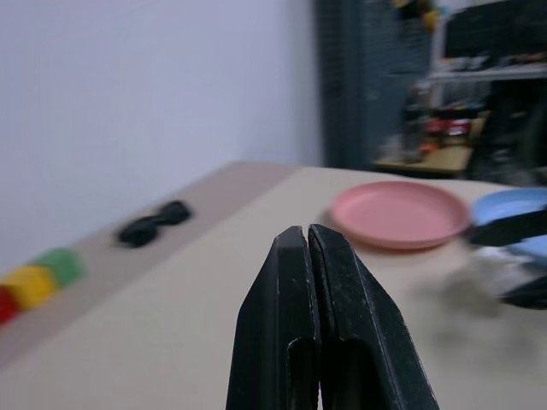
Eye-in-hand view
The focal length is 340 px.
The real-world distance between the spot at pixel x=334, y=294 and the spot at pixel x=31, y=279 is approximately 48.1 cm.
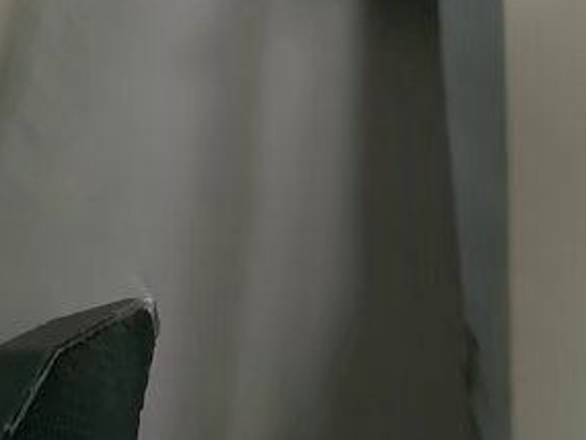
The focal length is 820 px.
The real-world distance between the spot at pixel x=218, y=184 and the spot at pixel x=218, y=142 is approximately 1.2 cm.
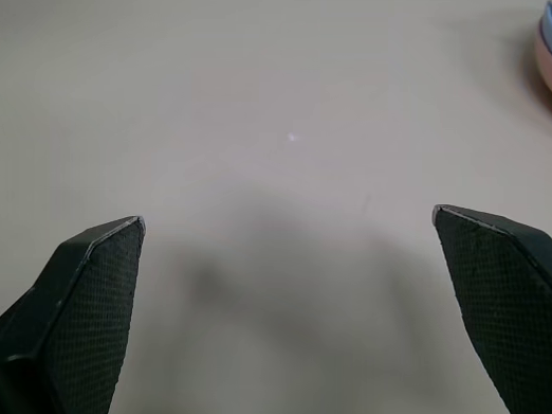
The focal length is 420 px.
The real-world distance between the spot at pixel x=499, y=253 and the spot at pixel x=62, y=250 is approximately 7.8 cm.
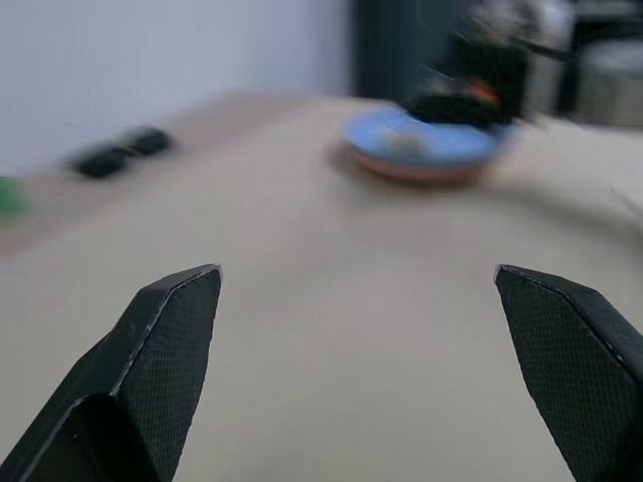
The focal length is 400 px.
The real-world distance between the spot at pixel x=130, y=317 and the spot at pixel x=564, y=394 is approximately 8.0 cm.
